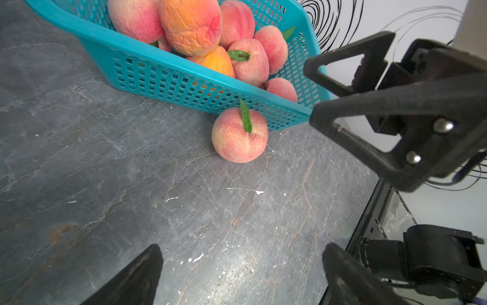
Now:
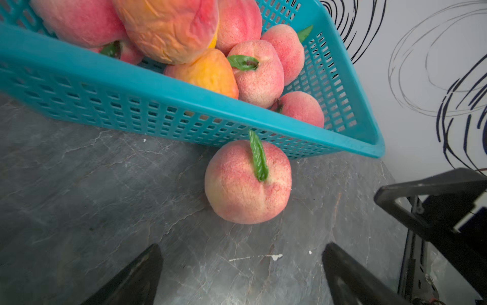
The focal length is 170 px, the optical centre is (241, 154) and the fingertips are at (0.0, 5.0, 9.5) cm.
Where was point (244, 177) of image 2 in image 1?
[236, 127]
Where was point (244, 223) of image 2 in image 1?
[236, 159]
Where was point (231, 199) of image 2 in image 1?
[228, 140]
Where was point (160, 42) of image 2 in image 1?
[187, 43]
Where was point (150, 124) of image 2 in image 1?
[172, 92]
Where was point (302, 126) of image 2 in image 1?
[278, 98]
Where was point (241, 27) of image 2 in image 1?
[238, 28]
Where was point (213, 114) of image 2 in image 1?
[217, 84]
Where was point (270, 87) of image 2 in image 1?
[258, 73]
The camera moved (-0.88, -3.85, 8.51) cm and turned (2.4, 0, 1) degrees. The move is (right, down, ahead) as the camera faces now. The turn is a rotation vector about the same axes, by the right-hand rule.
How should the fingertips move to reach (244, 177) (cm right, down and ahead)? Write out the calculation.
In image 1: (236, 127)
Lens distortion: small, but non-square pixels can throw off triangulation
Estimated depth ≈ 13.1 cm
Right of the camera = (x - centre x) * depth / focal length = (244 - 241) * 13.1 / 170 = 0.2 cm
Down from the camera = (y - centre y) * depth / focal length = (177 - 154) * 13.1 / 170 = 1.8 cm
From the fingertips = (right, down, depth) - fingertips = (0.2, 1.8, 13.1) - (0.0, 5.0, 9.5) = (0.2, -3.2, 3.6) cm
Would the fingertips close on that exact spot? no
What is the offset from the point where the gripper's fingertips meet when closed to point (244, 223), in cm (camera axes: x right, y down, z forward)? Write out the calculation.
In image 1: (236, 159)
Lens distortion: small, but non-square pixels can throw off triangulation
Estimated depth ≈ 13.8 cm
Right of the camera ≈ 0.2 cm
Down from the camera ≈ 5.2 cm
From the fingertips = (right, down, depth) - fingertips = (0.2, 5.2, 13.8) - (0.0, 5.0, 9.5) = (0.2, 0.2, 4.3) cm
Would the fingertips close on that exact spot? no
